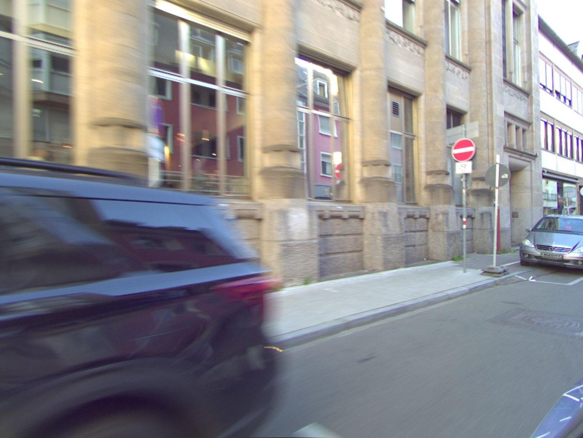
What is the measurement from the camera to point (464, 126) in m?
14.5

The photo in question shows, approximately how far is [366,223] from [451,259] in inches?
149

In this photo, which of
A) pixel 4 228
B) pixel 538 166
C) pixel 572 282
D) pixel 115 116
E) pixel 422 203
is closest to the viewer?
pixel 4 228

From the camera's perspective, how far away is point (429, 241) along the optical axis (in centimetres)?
1195

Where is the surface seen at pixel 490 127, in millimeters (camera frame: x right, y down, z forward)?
(7895, -3462, 14406)

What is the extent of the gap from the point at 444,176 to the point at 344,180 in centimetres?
386

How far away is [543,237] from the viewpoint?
10.7 meters

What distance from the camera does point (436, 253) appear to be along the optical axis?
11.9 meters

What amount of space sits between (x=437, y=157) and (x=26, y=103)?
11.1m

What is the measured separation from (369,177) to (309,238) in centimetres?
304

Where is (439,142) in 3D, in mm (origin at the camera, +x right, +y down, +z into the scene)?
(4928, -2443, 12052)

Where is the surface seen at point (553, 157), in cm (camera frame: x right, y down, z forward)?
(1440, -323, 2012)

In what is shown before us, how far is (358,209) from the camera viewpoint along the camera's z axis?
9.63 meters

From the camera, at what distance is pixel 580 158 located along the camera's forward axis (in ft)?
77.4

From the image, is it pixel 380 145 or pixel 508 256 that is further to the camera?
pixel 508 256

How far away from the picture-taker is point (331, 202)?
9.50 metres

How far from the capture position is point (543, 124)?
17.9m

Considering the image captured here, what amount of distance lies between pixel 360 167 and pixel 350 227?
1685mm

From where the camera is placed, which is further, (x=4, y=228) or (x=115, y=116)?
(x=115, y=116)

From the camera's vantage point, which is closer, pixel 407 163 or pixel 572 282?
pixel 572 282

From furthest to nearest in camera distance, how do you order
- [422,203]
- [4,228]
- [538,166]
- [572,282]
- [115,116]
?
[538,166] → [422,203] → [572,282] → [115,116] → [4,228]

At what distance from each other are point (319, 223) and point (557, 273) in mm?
6750

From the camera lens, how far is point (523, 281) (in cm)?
886
